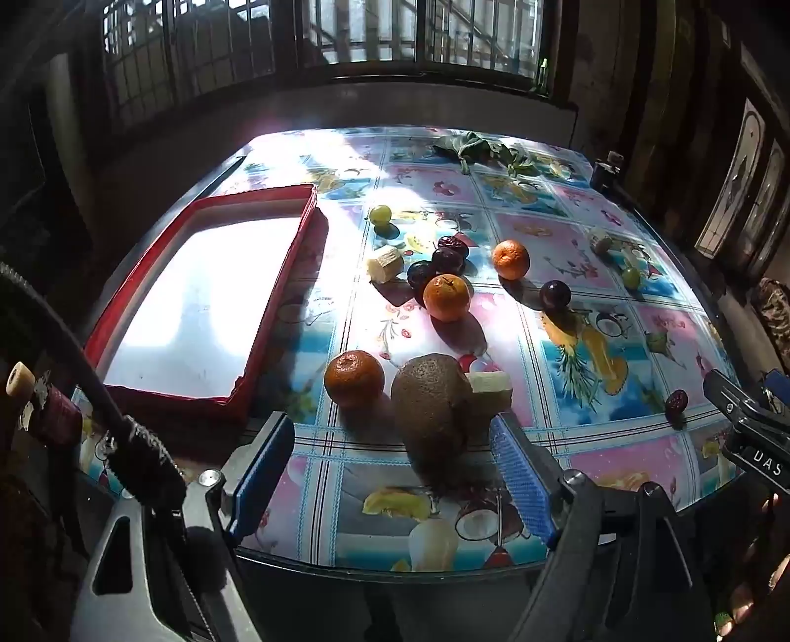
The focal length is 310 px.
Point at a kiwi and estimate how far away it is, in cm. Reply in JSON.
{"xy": [432, 391], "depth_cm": 15.4}
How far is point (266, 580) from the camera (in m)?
0.114
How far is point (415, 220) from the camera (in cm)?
33.0
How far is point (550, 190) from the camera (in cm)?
41.8
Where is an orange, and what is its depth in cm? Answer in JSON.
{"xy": [445, 295], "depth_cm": 21.7}
